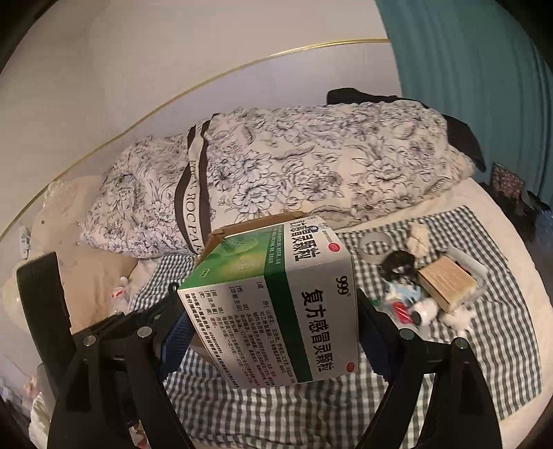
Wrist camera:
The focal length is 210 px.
Prompt: Next: depth of point (258, 141) minus depth of point (264, 347). In inches, please. Leave out the unit.
Response: 22.4

Prompt: Camera-to-point (199, 389) range in inches? Leave out the unit.
Response: 12.5

Prompt: In this image, which is closer: point (230, 84) or point (277, 187)?
Response: point (277, 187)

Prompt: What is the depth value of point (171, 176) in inches? Leave out the unit.
Response: 26.5

Prompt: Depth to point (251, 103), please. In inches, please. Leave out the unit.
Response: 42.3

